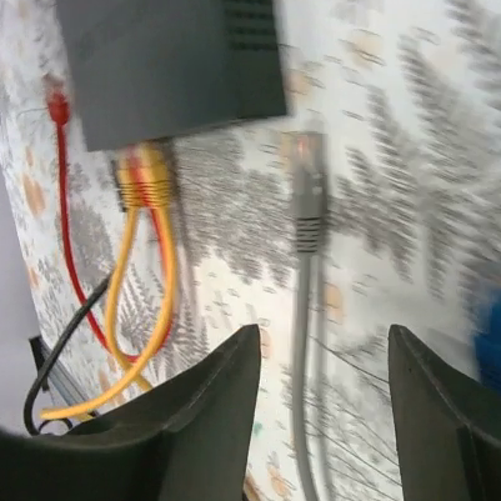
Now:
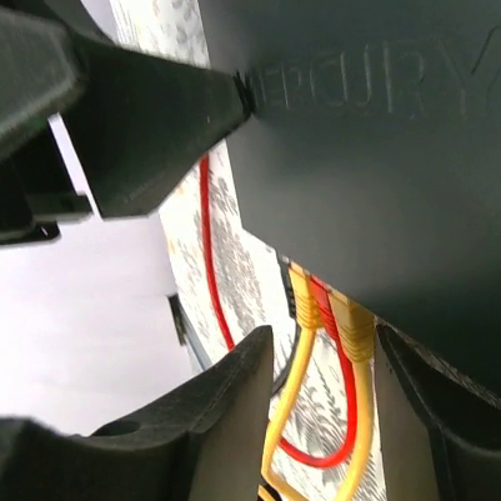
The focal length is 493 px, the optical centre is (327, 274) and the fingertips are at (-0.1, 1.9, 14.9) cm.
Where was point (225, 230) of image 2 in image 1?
[81, 210]
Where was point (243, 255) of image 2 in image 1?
[96, 221]
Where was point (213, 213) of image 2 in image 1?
[70, 202]
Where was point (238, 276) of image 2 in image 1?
[93, 247]
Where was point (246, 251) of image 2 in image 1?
[98, 214]
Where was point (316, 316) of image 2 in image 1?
[139, 196]
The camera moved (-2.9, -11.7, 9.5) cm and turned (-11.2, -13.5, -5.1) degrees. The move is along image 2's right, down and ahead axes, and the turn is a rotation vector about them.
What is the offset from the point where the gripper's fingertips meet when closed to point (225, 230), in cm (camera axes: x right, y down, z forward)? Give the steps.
In image 1: (81, 210)
Lens distortion: small
Without the rotation = (81, 210) rotated by (11.2, 13.5, 5.1) degrees = (216, 101)
Shift in y = 101 − 230 = -129 px
Pixels from centre = 101 − 274 = -173 px
Depth = (focal length × move down − pixels from centre × move ahead) / shift = (493 × (-11.7) − (-173) × 9.5) / (-129) = (-5768.1 − (-1643.5)) / (-129) = -4124.6 / (-129) = 32.0 cm
Right of the camera = (x − centre x) × depth / focal length = (225 − 327) × 32.0 / 493 = -6.6 cm
Down from the camera = (y − centre y) × depth / focal length = (230 − 274) × 32.0 / 493 = -2.9 cm
From the fingertips = (right, down, depth) − fingertips = (-6.6, -2.9, 32.0) − (-0.1, 1.9, 14.9) = (-6.5, -4.8, 17.1) cm
Is that point where the fingertips would close? no
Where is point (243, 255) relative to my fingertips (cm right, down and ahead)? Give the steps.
In image 1: (96, 221)
Lens distortion: small
Without the rotation = (96, 221) rotated by (11.2, 13.5, 5.1) degrees = (229, 113)
Shift in y = 113 − 255 = -142 px
Pixels from centre = 113 − 274 = -161 px
Depth = (focal length × move down − pixels from centre × move ahead) / shift = (493 × (-11.7) − (-161) × 9.5) / (-142) = (-5768.1 − (-1529.5)) / (-142) = -4238.6 / (-142) = 29.8 cm
Right of the camera = (x − centre x) × depth / focal length = (243 − 327) × 29.8 / 493 = -5.1 cm
Down from the camera = (y − centre y) × depth / focal length = (255 − 274) × 29.8 / 493 = -1.1 cm
From the fingertips = (right, down, depth) − fingertips = (-5.1, -1.1, 29.8) − (-0.1, 1.9, 14.9) = (-5.0, -3.0, 14.9) cm
Is that point where the fingertips would close? no
